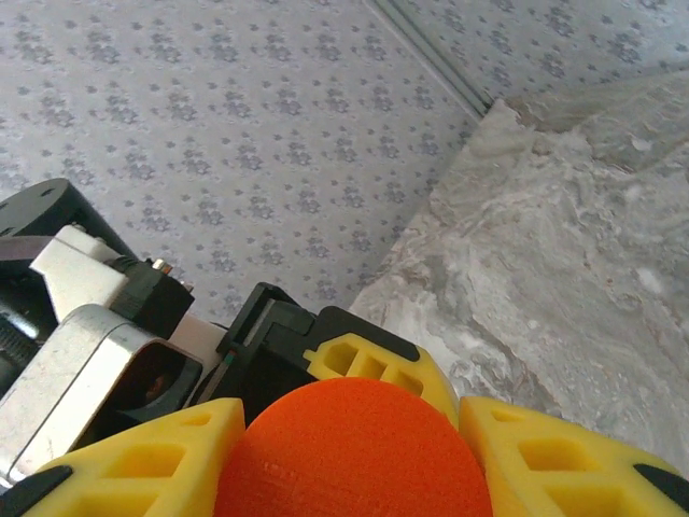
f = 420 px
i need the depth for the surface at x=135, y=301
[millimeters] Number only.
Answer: 114
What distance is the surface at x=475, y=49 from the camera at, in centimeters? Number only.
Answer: 70.7
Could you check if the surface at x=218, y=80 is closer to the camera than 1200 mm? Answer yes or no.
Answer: Yes.
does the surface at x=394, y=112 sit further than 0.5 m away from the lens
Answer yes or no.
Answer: Yes.
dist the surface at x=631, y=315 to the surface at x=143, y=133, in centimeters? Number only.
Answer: 68.3
